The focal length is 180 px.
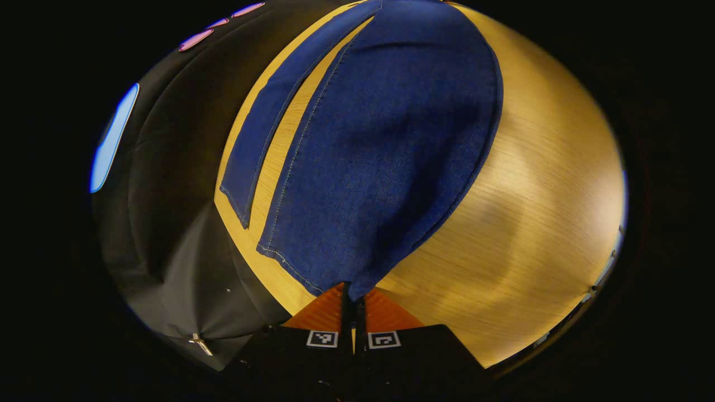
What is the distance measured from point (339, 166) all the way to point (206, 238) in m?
0.496

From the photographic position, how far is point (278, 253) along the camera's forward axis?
7.76 inches

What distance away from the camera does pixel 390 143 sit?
119 millimetres

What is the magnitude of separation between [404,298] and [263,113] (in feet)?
1.138

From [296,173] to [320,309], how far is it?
0.146 meters

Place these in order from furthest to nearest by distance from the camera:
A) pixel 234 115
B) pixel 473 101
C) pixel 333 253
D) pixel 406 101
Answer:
pixel 234 115, pixel 333 253, pixel 406 101, pixel 473 101

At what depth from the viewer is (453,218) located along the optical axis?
10.2cm

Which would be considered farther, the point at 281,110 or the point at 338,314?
the point at 281,110

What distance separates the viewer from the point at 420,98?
0.102 meters

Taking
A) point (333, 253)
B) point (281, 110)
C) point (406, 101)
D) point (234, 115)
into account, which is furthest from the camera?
point (234, 115)

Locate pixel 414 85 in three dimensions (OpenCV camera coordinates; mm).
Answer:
(44, -103, 103)

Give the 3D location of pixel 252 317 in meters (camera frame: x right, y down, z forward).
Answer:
(-0.260, 0.320, 0.299)

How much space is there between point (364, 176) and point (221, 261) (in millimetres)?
528

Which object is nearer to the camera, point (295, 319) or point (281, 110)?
point (295, 319)

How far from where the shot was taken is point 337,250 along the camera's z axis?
14.5 centimetres

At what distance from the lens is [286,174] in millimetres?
186

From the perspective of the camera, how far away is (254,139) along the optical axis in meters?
0.247

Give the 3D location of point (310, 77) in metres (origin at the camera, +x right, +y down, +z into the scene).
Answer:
(-0.064, -0.196, 0.180)

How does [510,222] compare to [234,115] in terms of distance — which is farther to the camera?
[234,115]

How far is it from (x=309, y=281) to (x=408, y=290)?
101 mm

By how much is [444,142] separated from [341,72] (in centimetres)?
14.5

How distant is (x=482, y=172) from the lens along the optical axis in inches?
3.58

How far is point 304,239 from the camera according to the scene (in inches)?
6.67
